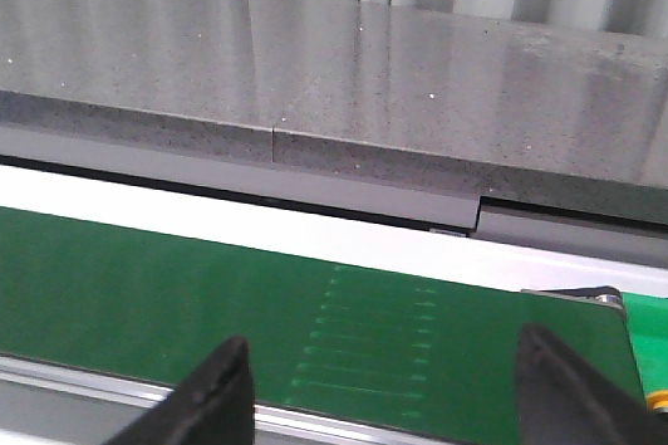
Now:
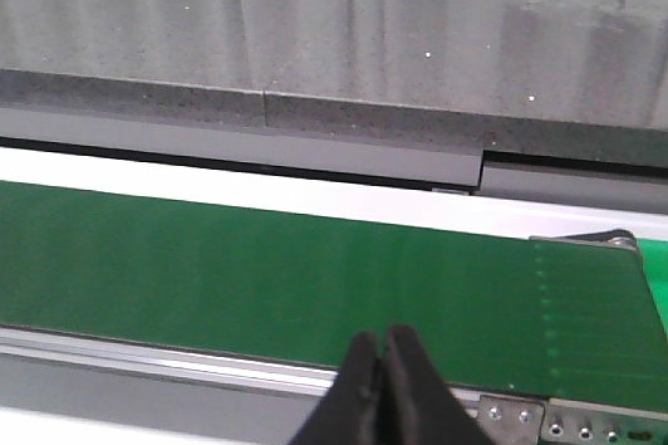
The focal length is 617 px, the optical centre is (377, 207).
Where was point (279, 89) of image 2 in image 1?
[287, 127]
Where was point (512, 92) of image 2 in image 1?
[511, 139]
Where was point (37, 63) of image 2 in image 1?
[54, 89]
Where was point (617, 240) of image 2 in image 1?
[603, 297]
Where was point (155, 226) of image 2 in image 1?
[164, 264]
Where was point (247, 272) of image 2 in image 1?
[251, 314]
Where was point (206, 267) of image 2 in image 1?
[212, 308]
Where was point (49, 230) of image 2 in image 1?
[63, 263]
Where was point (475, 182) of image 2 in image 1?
[471, 225]
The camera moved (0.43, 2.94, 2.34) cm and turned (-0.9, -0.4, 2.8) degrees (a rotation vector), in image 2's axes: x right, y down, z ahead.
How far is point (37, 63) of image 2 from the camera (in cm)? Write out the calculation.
In image 1: (54, 89)
Lens distortion: small
Without the rotation = (54, 89) rotated by (0.9, 0.4, -2.8) degrees = (53, 95)
Parallax in y = 95 − 63 = 32 px
Pixels from centre = 95 − 207 = -112 px
Depth = (focal length × move down − pixels from centre × move ahead) ÷ parallax = (617 × 2.94 − (-112) × 2.34) ÷ 32 = (1813.98 − (-262.08)) ÷ 32 = 2076.06 ÷ 32 = 64.9 cm
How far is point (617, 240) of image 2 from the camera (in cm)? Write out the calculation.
In image 1: (603, 297)
Lens distortion: small
Without the rotation = (603, 297) rotated by (0.9, 0.4, -2.8) degrees = (611, 276)
Parallax in y = 276 − 240 = 36 px
Pixels from centre = 276 − 207 = 69 px
Depth = (focal length × move down − pixels from centre × move ahead) ÷ parallax = (617 × 2.94 − 69 × 2.34) ÷ 36 = (1813.98 − 161.46) ÷ 36 = 1652.52 ÷ 36 = 45.9 cm
